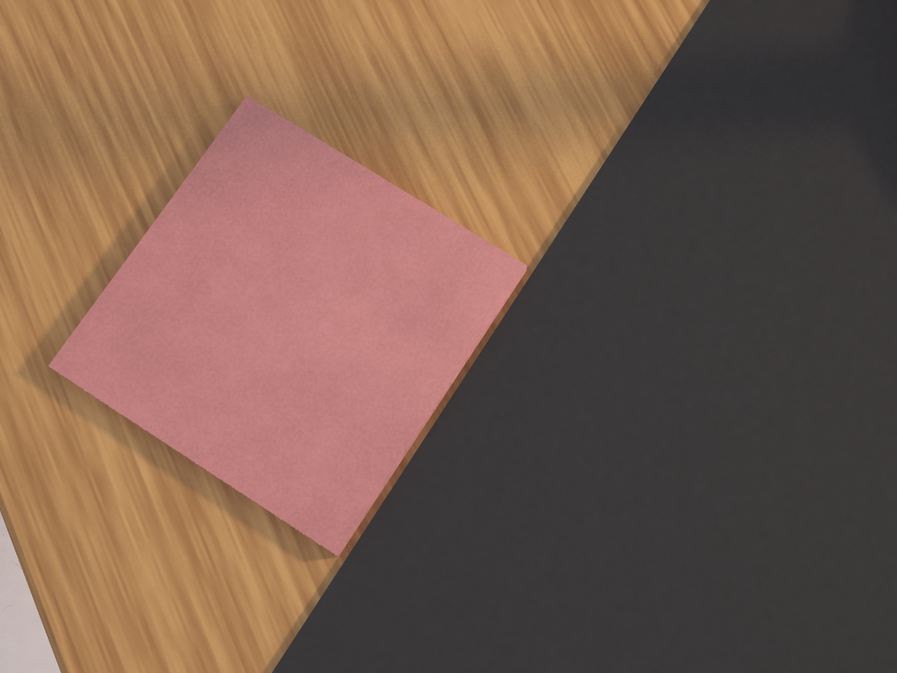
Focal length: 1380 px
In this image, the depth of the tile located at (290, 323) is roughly 31.9 cm.
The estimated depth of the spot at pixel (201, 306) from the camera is 32.0 cm.
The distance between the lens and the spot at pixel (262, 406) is 31.4 cm.
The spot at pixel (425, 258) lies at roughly 32.3 cm from the camera.
